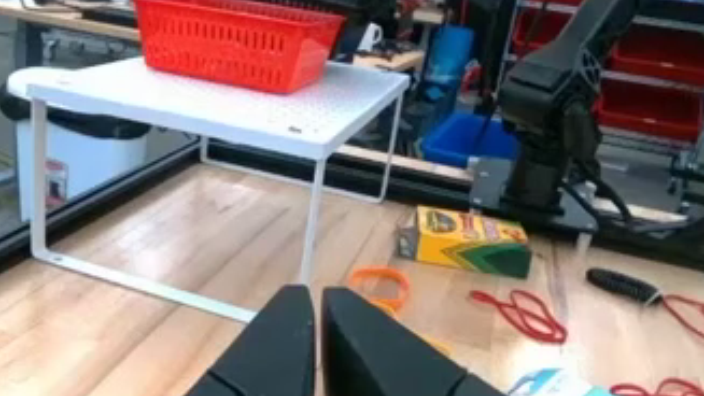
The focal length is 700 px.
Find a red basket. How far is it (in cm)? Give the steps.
Position in the image: (233, 41)
Edges: (138, 25), (325, 57)
Size in the image = √((325 - 138)² + (57 - 25)²) = 190 px
Actual size ≈ 15.3 cm
Distance from the camera = focal length · actual size / size in the image = 700 · 15.3 / 190 = 56.4 cm
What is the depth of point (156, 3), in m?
0.556
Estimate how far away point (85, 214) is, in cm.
60.1
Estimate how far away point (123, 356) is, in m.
0.427
